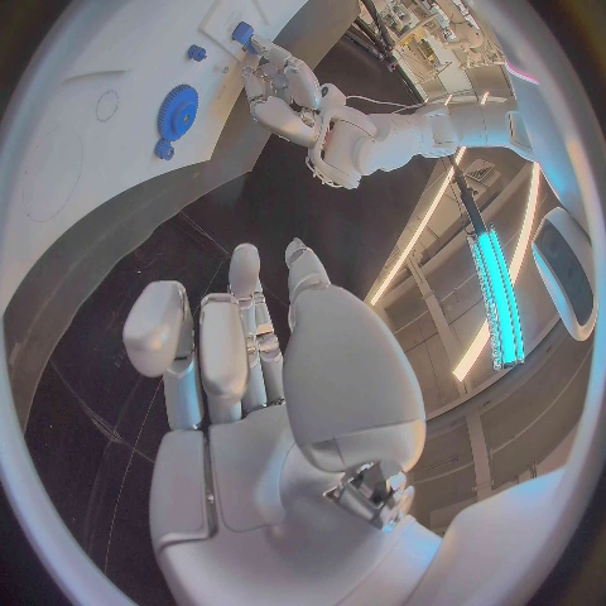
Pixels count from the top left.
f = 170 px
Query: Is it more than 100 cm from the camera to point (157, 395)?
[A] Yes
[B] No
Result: [B] No
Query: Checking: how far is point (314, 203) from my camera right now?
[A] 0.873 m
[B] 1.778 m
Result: [A] 0.873 m
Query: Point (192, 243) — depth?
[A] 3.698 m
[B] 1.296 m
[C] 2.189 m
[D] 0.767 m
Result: [D] 0.767 m
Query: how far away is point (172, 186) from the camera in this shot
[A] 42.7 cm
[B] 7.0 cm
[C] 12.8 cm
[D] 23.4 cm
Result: [D] 23.4 cm
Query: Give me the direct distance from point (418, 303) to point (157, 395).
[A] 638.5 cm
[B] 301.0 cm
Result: [B] 301.0 cm
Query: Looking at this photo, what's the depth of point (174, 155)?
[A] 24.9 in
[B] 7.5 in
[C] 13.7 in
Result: [B] 7.5 in
